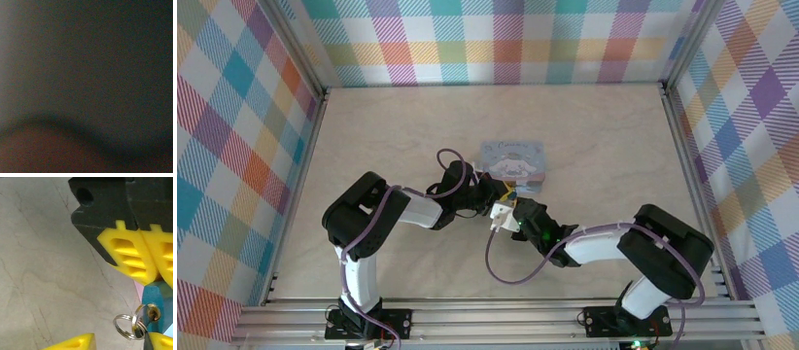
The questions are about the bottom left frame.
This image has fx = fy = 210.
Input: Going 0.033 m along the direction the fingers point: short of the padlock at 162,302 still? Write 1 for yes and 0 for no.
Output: 0
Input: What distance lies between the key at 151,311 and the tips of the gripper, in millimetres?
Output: 21 mm.
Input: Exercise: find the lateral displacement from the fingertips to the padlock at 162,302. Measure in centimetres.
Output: Right 2.0 cm.
